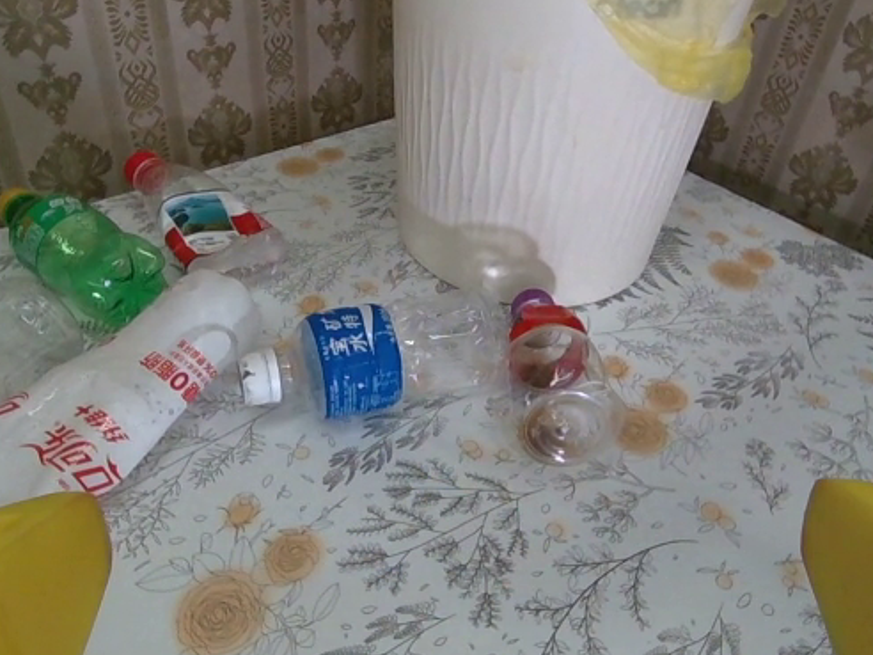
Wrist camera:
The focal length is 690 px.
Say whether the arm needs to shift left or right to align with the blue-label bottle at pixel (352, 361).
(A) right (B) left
B
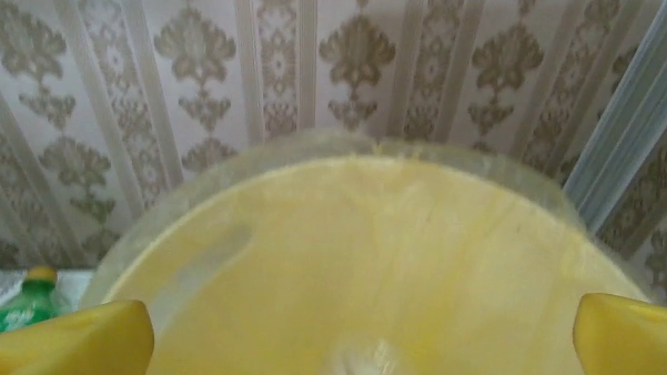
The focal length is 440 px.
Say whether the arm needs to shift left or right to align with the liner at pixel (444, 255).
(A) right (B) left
A
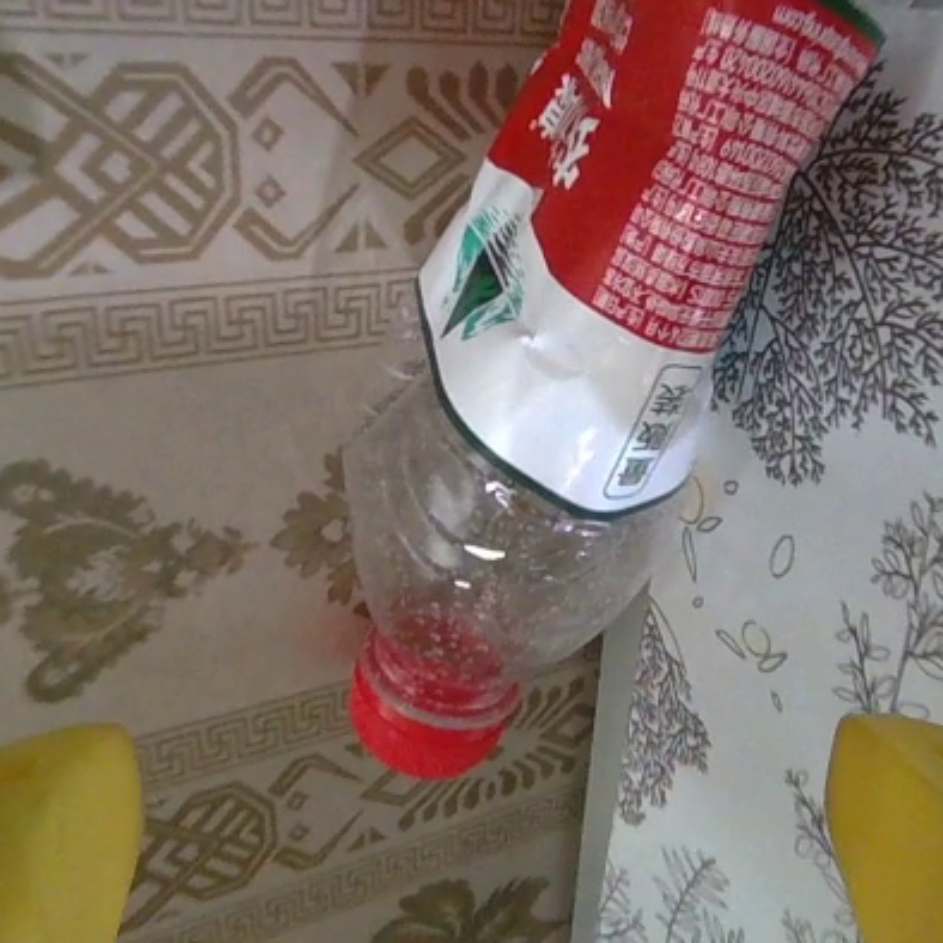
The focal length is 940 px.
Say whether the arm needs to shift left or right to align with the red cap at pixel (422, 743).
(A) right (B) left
B
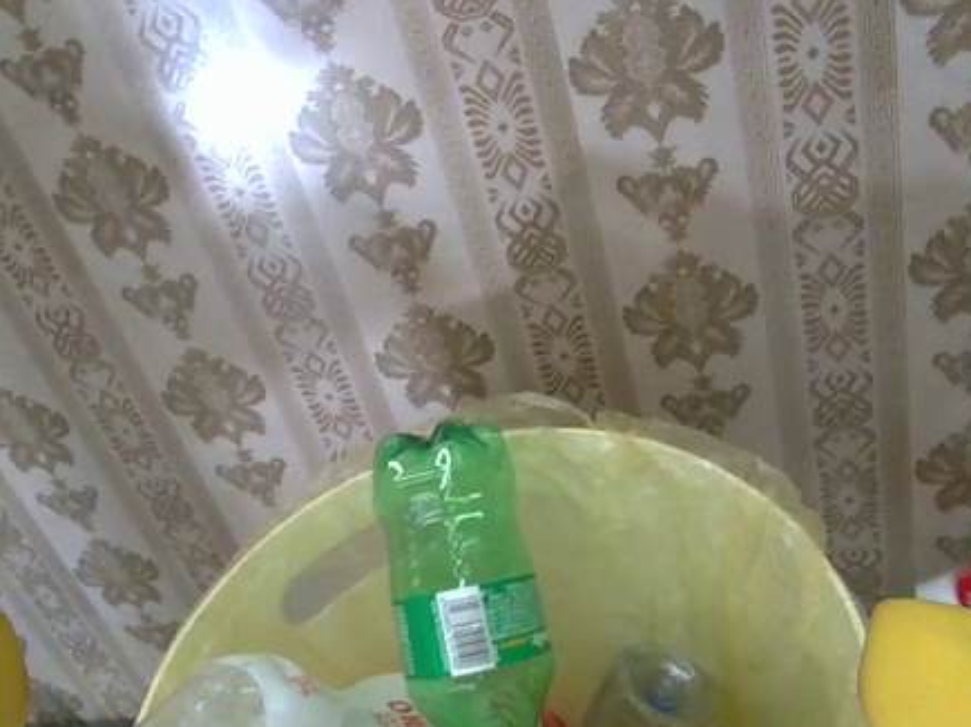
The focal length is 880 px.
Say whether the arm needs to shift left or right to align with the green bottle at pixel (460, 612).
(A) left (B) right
B
